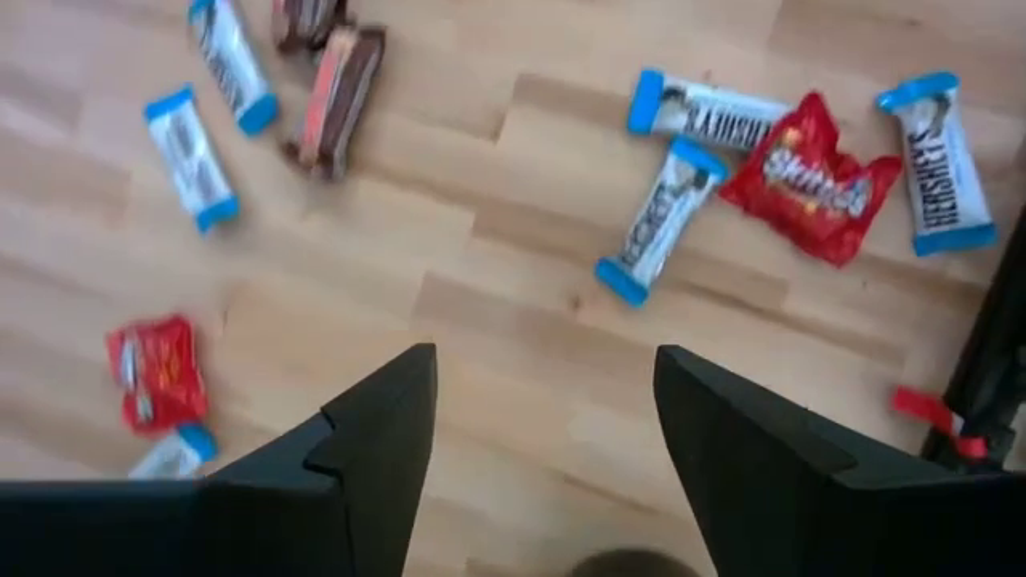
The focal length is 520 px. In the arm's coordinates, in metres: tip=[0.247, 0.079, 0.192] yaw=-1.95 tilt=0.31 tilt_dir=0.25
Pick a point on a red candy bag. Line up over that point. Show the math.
Red candy bag: at (803, 185)
Going straight down, the gripper lands at: (593, 281)
Gap right in the picture ≈ 0.108 m
Gap up in the picture ≈ 0.054 m
Picture right, in the arm's axes = (cos(yaw), sin(yaw)) = (cos(-1.95), sin(-1.95)) = (-0.370, -0.929)
Picture up, in the arm's axes = (-sin(yaw), cos(yaw)) = (0.929, -0.370)
Move = gap right × picture right + gap up × picture up = 0.108 × (-0.370, -0.929) + 0.054 × (0.929, -0.370) = (0.010, -0.120) m
Target = tip + move = (0.247, 0.079) + (0.010, -0.120) = (0.257, -0.041) m
Distance to move = √(0.010² + (-0.120)²) = 0.120 m
Lined up already (within 0.02 m)? 0.120 ≥ 0.02, so no
